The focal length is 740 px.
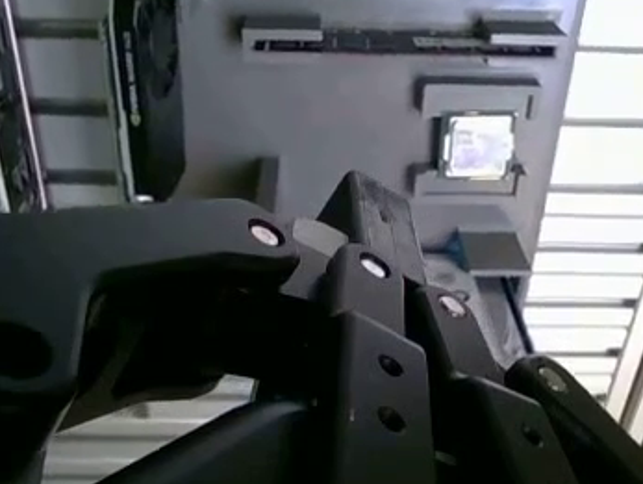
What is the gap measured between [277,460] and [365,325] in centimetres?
2.5

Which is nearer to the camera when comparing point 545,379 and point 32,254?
point 32,254

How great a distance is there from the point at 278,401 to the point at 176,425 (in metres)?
0.41

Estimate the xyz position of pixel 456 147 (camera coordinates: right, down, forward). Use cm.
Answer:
(6.7, -4.7, 36.1)

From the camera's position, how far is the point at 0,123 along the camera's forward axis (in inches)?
12.82

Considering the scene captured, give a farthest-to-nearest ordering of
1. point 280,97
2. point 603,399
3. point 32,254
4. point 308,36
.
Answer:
point 603,399, point 280,97, point 308,36, point 32,254

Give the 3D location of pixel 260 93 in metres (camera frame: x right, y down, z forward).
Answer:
(-0.029, -0.072, 0.355)

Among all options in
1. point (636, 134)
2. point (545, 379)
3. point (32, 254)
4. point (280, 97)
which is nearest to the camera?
point (32, 254)

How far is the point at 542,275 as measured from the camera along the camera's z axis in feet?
1.40

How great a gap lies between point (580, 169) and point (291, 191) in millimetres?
155

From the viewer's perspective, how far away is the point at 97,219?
94mm

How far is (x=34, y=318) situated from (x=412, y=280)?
6.9cm

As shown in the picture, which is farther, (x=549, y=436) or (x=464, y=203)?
(x=464, y=203)

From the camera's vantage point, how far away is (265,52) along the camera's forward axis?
1.065ft

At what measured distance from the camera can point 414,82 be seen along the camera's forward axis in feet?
1.16

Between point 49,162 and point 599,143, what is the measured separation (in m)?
0.29

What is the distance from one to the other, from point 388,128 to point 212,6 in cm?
10.3

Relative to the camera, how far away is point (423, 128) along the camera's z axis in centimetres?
36.7

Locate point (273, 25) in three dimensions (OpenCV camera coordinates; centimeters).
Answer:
(-2.1, -9.6, 32.4)

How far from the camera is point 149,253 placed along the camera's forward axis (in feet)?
0.30

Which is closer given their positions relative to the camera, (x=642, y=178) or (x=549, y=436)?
(x=549, y=436)

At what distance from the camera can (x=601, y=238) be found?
1.359 ft

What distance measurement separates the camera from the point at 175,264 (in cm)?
9.4
